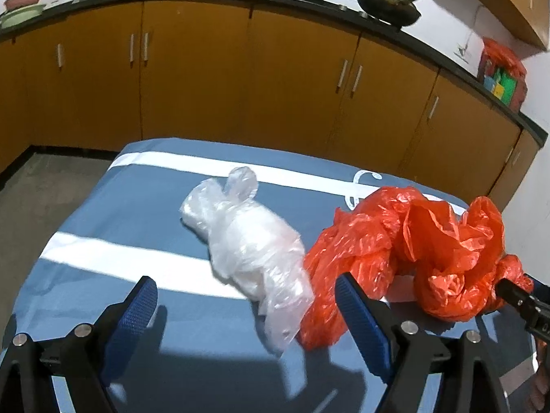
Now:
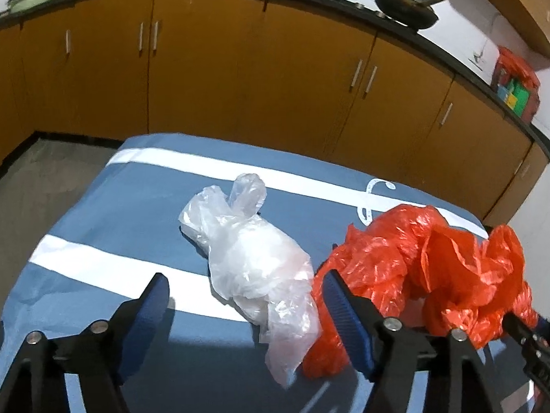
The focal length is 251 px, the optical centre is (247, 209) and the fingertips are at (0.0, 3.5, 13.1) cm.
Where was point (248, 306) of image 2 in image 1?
[246, 282]
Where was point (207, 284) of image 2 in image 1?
[208, 267]
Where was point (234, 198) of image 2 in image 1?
[229, 188]
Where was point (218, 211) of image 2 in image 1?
[215, 198]
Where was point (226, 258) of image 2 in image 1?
[224, 237]
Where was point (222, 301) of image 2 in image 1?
[223, 281]
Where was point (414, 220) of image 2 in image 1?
[394, 198]
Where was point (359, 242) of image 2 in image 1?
[344, 220]
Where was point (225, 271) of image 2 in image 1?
[224, 249]
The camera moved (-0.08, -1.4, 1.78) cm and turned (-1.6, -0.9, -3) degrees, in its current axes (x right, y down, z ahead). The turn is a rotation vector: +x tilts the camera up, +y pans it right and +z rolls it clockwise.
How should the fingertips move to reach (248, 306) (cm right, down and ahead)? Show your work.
Same point in image 1: (246, 282)
Lens distortion: too large to triangulate
Depth by eye ≈ 12.9 cm
Right of the camera ≈ 0.1 cm
Down from the camera ≈ 5.3 cm
Offset = (right, down, depth) − fingertips = (0.1, 5.3, 12.9) − (0.0, 3.5, 13.1) = (0.1, 1.8, -0.2) cm
Is that point where the fingertips would close? maybe
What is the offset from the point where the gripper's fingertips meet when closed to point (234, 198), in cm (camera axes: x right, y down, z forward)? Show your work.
Same point in image 1: (229, 188)
Lens distortion: small
With the camera's turn undone = (229, 188) rotated by (1.6, 0.9, 3) degrees = (234, 180)
Parallax in y = 180 − 198 = -18 px
Pixels from centre = 180 − 209 = -29 px
Depth = (focal length × move down − pixels from centre × move ahead) / parallax = (251 × (-1.4) − (-29) × 1.78) / (-18) = (-351.4 − (-51.62)) / (-18) = -299.78 / (-18) = 16.7 cm
Right of the camera = (x − centre x) × depth / focal length = (234 − 247) × 16.7 / 251 = -0.9 cm
Down from the camera = (y − centre y) × depth / focal length = (198 − 209) × 16.7 / 251 = -0.7 cm
Offset = (right, down, depth) − fingertips = (-0.9, -0.7, 16.7) − (0.0, 3.5, 13.1) = (-0.9, -4.2, 3.6) cm
Is that point where the fingertips would close? no
